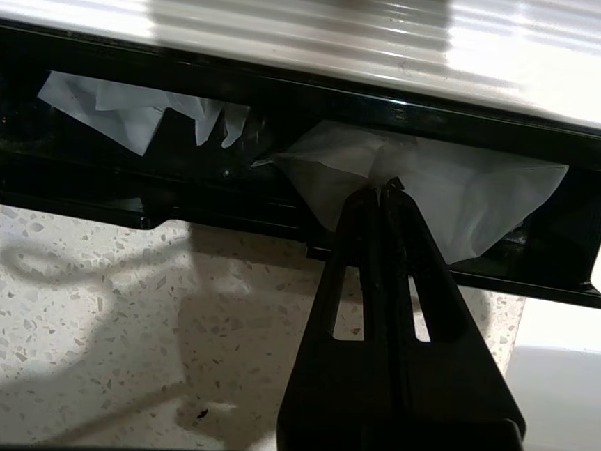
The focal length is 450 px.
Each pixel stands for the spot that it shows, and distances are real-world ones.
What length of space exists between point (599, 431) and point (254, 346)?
0.197m

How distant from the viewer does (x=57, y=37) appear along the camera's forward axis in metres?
0.107

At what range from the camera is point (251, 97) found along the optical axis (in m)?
0.107

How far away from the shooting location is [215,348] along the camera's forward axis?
0.197 metres

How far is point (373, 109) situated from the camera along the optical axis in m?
0.104

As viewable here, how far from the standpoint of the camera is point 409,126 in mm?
104

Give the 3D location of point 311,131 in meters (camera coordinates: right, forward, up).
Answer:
(0.004, 0.138, 0.029)

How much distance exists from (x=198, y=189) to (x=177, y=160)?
1.4cm

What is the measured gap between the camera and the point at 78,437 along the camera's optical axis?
21.3 centimetres

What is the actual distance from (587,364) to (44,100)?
34.1cm

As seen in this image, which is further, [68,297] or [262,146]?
[68,297]

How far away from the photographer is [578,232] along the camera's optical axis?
0.417 ft

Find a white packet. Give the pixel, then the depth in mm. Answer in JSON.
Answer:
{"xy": [451, 190], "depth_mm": 124}

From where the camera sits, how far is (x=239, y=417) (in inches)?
7.99

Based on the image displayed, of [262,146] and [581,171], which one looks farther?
[262,146]

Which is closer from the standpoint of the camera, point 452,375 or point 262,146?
point 452,375

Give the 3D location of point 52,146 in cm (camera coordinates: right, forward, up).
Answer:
(-8.9, 16.9, 2.9)

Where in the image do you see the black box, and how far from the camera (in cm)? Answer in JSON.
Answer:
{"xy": [574, 237], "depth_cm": 12.8}
